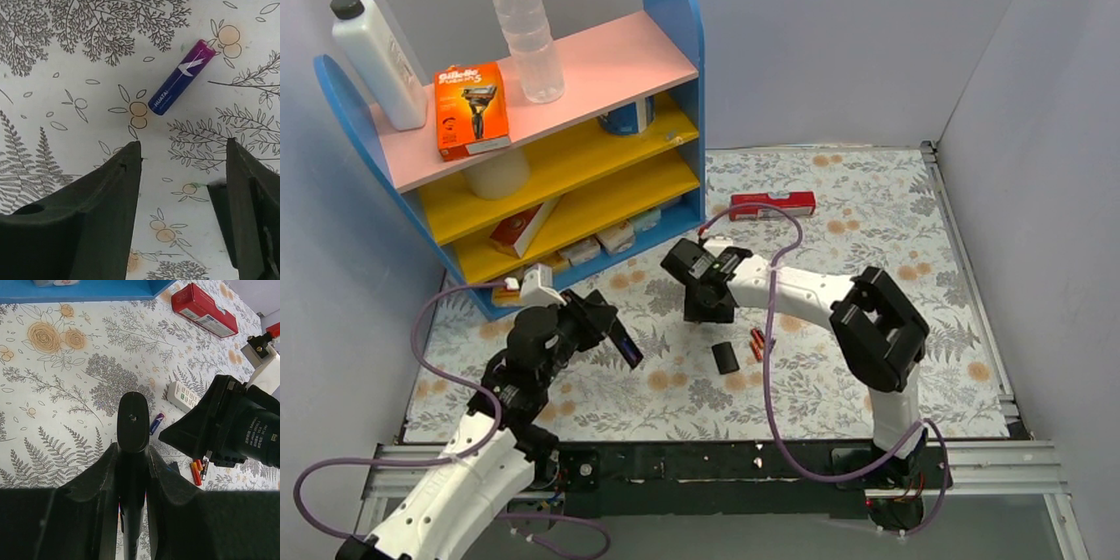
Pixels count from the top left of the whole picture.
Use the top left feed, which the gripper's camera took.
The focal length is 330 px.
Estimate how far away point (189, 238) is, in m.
0.213
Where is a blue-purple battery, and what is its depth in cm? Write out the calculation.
Position in the image: (181, 77)
Endpoints: (153, 112), (208, 45)
Apparent size = sqrt((208 - 153)^2 + (112 - 45)^2) = 87 px
Physical size: about 4.4 cm
Distance = focal length * physical size / apparent size = 330 * 4.4 / 87 = 16.7 cm
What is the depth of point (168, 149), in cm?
18.6
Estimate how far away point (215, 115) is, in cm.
17.4
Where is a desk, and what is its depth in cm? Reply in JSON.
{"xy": [19, 113], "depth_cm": 18.3}
